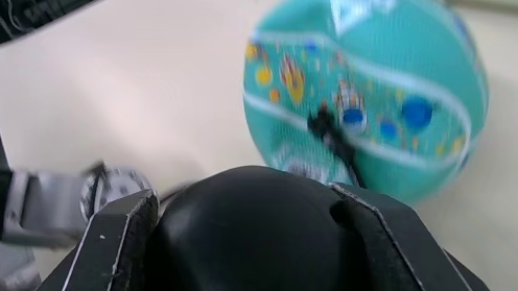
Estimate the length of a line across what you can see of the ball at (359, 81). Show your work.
Real span: about 17.3 cm
Edge pixels: (245, 53), (487, 113)
Span in pixels = sqrt((487 - 245)^2 + (113 - 53)^2) = 249 px
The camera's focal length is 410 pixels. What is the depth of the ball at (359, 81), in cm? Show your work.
Distance from the camera = focal length * real span / span in pixels = 410 * 17.3 / 249 = 28.5 cm
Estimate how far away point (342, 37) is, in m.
0.273
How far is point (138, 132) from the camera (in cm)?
47.7
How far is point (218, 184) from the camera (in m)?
0.088
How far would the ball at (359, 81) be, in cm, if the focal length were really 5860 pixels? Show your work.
Distance from the camera = focal length * real span / span in pixels = 5860 * 17.3 / 249 = 407.1 cm
